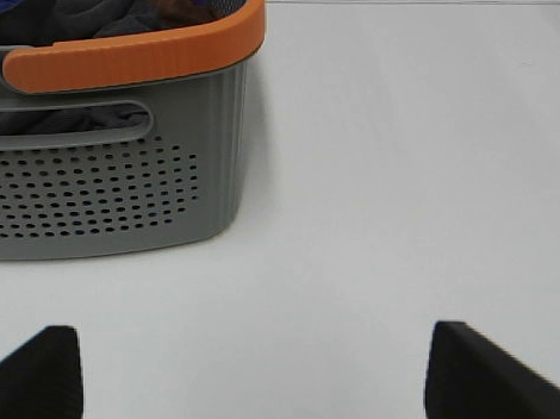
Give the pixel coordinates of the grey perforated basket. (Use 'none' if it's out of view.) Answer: (75,191)
